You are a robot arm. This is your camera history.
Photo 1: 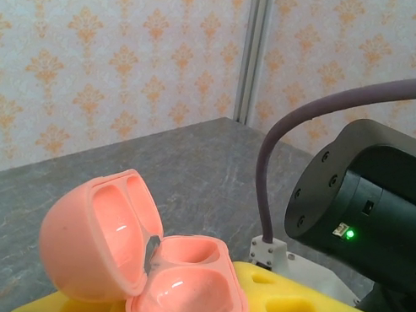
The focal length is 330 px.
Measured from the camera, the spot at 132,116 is 66 centimetres away.
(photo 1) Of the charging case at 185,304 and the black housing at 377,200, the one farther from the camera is the black housing.
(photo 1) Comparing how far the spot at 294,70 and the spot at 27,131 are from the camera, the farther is the spot at 294,70.
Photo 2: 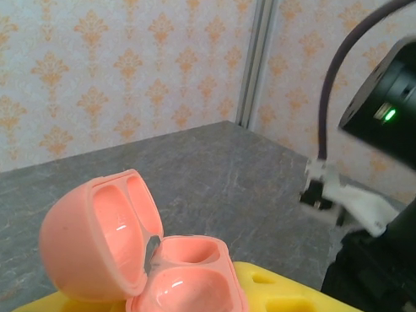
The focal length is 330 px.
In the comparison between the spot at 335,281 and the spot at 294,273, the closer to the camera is the spot at 335,281.
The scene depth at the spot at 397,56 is 19 centimetres.
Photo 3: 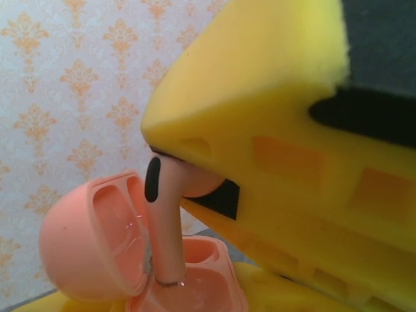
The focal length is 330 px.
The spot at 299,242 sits 6 centimetres from the camera.
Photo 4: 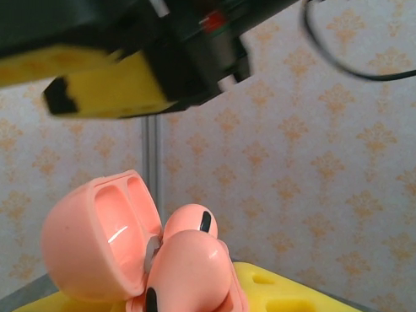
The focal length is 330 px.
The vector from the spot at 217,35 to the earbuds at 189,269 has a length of 7 centimetres.
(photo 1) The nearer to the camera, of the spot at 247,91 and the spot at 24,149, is the spot at 24,149.
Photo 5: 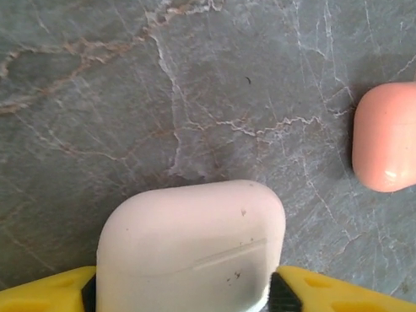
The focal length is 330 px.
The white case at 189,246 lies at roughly 8 centimetres from the camera.
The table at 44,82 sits 7 centimetres from the camera.
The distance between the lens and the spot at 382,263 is 18 centimetres.
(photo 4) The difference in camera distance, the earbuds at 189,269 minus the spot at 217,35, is -5 centimetres.
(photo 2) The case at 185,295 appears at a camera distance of 6 centimetres.
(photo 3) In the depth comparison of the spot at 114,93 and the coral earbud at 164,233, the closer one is the coral earbud at 164,233.
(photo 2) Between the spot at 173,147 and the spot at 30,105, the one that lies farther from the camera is the spot at 173,147.
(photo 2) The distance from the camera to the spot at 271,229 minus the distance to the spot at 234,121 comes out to -40 centimetres.
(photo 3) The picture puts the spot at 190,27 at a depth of 61 centimetres.
